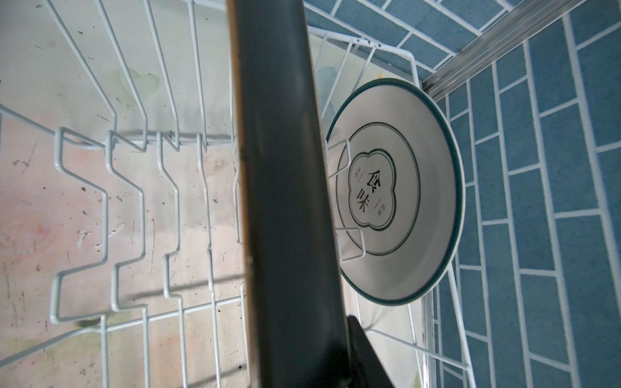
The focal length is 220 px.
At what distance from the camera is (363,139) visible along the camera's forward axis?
0.21 metres

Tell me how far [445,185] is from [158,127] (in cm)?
26.8

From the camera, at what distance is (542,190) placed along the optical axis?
27.6 centimetres

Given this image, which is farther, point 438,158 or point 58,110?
point 58,110

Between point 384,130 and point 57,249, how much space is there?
0.957 ft

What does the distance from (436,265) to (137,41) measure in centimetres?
34.4

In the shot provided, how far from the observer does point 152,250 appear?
20.8 cm

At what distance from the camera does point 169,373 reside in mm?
199

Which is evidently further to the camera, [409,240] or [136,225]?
[136,225]

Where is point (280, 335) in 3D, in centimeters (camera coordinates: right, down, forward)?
(-1.1, 3.9, 6.9)

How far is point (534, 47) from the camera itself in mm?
308

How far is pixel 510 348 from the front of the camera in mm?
282

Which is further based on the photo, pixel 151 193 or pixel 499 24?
pixel 499 24

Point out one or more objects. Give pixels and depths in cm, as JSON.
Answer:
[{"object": "round white plate", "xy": [397, 188], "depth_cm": 18.1}]

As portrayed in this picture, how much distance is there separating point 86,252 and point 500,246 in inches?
18.76

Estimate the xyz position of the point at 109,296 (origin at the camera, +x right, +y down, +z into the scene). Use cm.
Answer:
(-18.1, 7.7, 19.1)

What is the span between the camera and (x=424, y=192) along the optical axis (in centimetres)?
15.7

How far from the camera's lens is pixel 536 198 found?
0.920 feet
